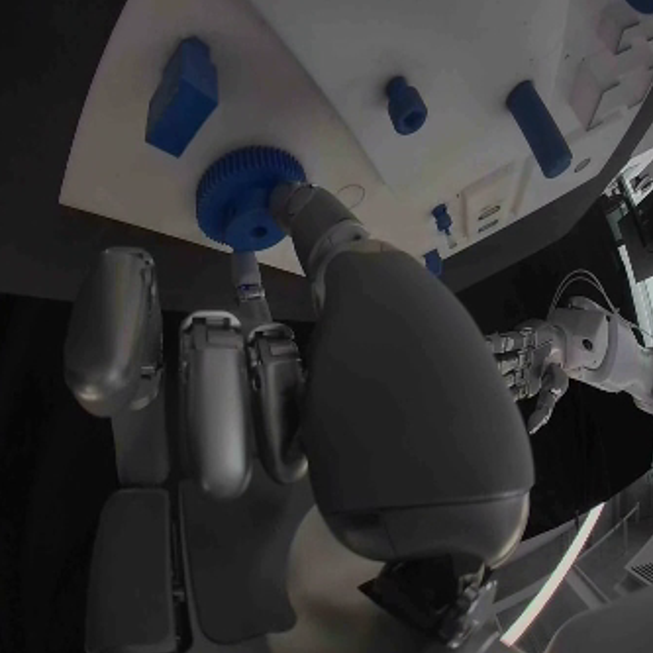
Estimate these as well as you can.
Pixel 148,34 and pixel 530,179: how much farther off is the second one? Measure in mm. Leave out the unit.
139
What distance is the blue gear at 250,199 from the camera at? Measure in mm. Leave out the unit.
116
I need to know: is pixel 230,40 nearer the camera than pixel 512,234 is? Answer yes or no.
Yes.
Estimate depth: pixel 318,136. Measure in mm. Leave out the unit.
113
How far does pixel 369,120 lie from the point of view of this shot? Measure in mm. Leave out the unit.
95
